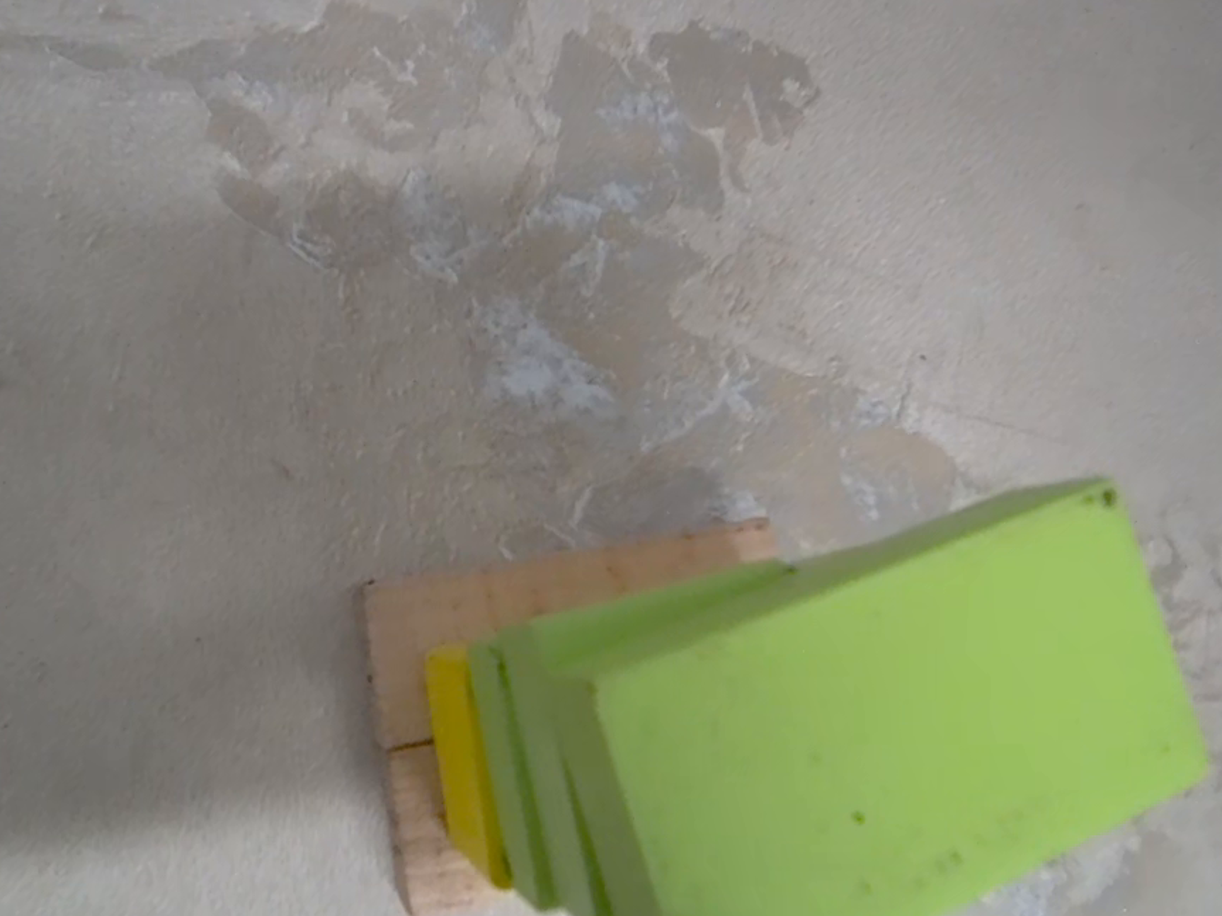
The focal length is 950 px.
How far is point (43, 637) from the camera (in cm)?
15.7
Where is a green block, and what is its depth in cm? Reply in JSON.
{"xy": [843, 751], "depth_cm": 8.6}
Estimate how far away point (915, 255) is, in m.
0.206
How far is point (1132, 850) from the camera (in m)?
0.195
